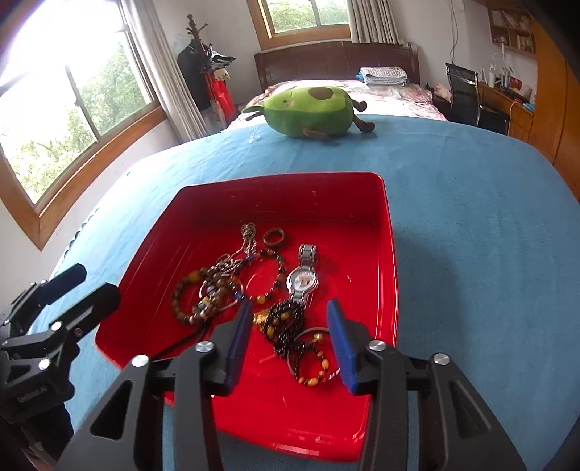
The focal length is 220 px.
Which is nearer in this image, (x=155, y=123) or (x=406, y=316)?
(x=406, y=316)

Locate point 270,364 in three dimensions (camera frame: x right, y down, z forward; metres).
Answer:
(-0.016, 0.100, 0.171)

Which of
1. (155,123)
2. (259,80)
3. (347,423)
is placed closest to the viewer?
(347,423)

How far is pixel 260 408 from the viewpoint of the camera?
147 mm

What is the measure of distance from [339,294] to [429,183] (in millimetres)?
210

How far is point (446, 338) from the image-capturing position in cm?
14.6

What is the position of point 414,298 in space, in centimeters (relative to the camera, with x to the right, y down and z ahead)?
(11.4, 4.7, 17.8)

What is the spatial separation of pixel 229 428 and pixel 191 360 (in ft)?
0.442

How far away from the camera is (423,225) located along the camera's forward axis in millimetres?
223

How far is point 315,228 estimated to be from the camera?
256mm

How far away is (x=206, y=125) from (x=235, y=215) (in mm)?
1968

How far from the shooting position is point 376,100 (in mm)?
1393

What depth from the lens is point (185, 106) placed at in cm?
146.2

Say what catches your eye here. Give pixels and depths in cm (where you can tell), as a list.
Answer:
- red tray [389,261]
- watch [303,277]: 21.1 cm
- dark beaded necklace [286,326]

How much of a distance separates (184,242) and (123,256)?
16.0cm

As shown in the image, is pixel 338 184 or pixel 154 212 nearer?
pixel 338 184

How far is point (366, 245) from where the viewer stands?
227mm

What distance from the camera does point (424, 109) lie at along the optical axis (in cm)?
121.3
